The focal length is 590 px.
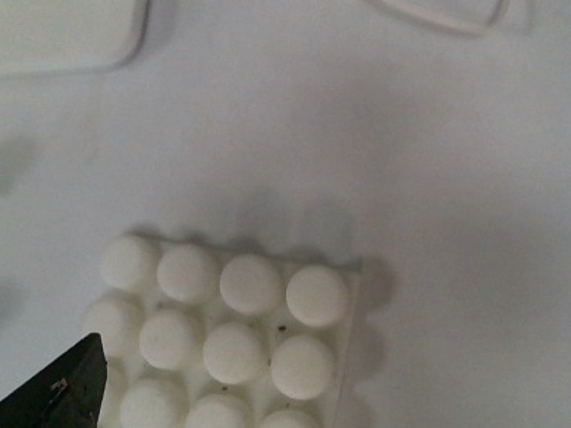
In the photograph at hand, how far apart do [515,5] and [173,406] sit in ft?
0.858

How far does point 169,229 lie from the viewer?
0.305m

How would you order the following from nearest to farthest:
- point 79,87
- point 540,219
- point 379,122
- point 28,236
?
1. point 540,219
2. point 379,122
3. point 28,236
4. point 79,87

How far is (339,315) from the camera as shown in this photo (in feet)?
0.832

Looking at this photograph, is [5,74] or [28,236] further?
[5,74]

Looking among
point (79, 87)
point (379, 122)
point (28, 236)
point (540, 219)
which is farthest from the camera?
point (79, 87)

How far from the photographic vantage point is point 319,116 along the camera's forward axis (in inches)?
12.13

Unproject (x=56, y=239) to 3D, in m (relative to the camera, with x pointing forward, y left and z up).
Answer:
(0.319, 0.125, -0.014)

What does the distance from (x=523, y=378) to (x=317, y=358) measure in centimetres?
8.8

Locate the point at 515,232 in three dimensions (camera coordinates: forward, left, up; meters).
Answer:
(0.267, -0.106, -0.008)

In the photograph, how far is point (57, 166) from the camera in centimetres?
33.4

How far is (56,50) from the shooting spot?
1.124ft

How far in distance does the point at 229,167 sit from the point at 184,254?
58mm

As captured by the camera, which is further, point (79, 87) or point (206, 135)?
point (79, 87)

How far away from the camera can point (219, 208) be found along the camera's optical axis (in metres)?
0.303

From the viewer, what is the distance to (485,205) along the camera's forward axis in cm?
27.4

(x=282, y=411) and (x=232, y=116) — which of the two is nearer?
(x=282, y=411)

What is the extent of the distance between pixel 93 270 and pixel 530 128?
23.2 cm

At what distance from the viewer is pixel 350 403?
0.259 meters

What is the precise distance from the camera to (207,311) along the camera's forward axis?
0.888ft

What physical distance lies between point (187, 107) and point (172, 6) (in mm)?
72

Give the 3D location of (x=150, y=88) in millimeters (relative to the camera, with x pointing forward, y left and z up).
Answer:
(337, 78, 72)

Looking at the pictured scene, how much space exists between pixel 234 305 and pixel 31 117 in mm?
185
